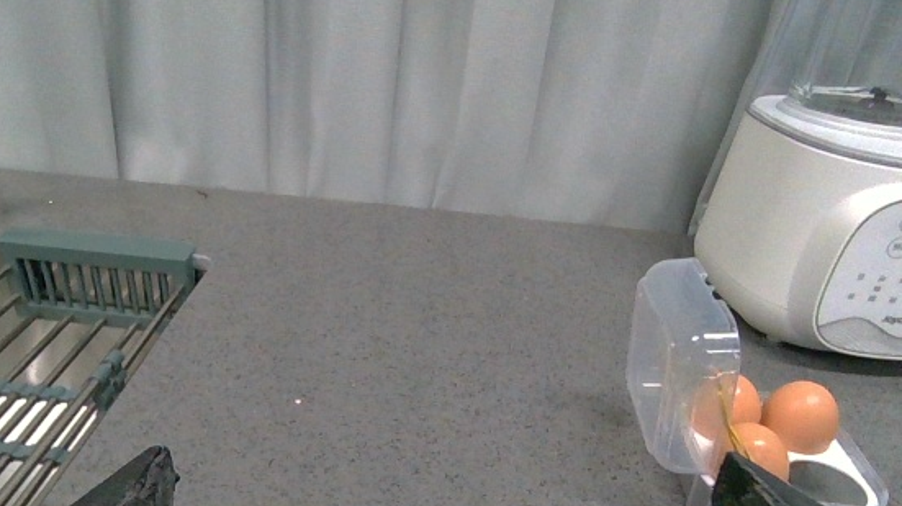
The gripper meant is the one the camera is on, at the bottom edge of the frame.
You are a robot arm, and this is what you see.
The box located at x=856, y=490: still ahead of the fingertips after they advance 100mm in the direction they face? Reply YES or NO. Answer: YES.
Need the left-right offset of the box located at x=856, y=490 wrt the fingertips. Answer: Right: 0.259m.
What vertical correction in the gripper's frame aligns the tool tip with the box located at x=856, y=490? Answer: Down: 0.179m.
